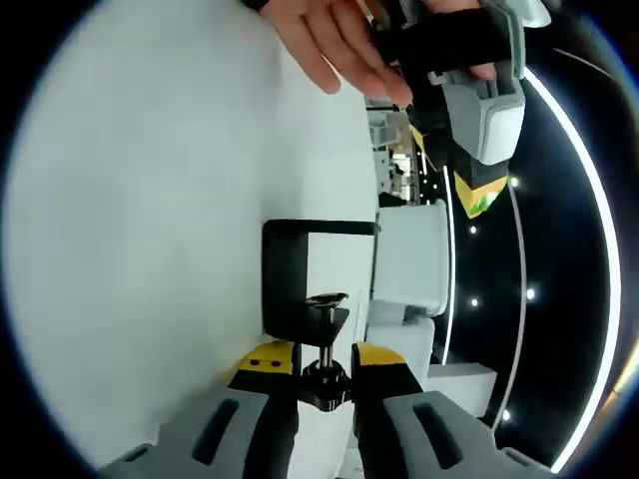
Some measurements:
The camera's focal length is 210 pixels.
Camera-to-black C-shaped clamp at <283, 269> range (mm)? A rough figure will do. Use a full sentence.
Relative to the camera, the black C-shaped clamp at <283, 269> sits at a depth of 111 mm.
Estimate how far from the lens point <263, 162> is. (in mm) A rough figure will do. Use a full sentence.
Point <263, 162> appears at a camera distance of 95 mm.
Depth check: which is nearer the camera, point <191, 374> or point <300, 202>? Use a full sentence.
Looking at point <191, 374> and point <300, 202>, what sits nearer the lens is point <191, 374>.
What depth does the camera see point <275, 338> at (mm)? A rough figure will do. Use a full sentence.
The range from the camera to point <275, 338> is 109 mm.
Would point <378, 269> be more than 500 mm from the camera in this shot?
yes
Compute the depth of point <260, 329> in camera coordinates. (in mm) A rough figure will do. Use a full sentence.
Point <260, 329> is at a depth of 98 mm.
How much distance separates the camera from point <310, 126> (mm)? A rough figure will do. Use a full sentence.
The range from the camera to point <310, 126> is 148 mm.
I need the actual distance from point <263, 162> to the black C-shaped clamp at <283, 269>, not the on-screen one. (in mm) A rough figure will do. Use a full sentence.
Point <263, 162> and the black C-shaped clamp at <283, 269> sit about 57 mm from each other.
